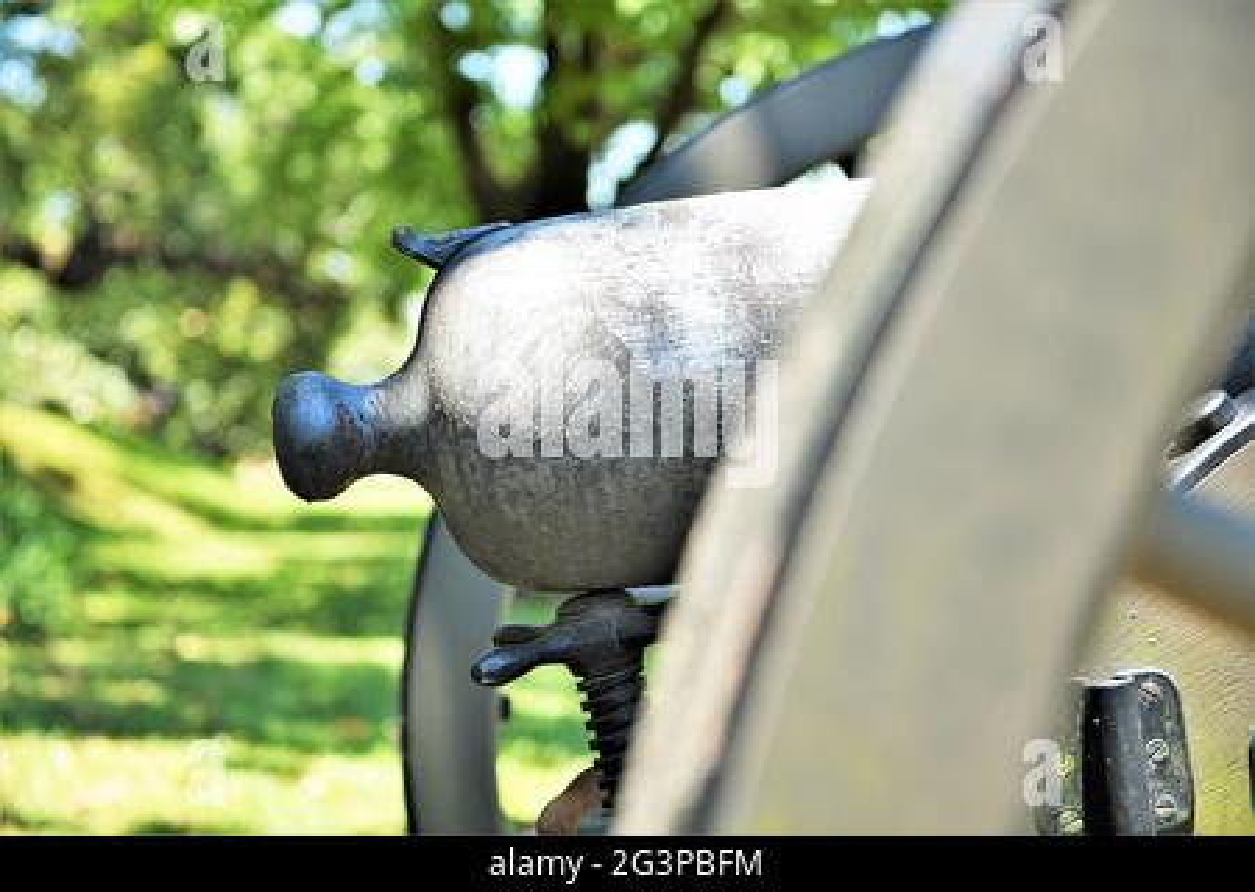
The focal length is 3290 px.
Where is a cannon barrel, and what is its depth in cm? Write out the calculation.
Location: (575, 377)
Edge pixels: (302, 494), (865, 193)
Apparent span = sqrt((865 - 302)**2 + (494 - 193)**2) = 638 px
Real span ~ 46.0 cm
Depth = focal length * real span / apparent span = 3290 * 46.0 / 638 = 237.2 cm
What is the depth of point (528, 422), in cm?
234.0
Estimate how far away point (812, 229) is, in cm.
239.4
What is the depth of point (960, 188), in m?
1.517
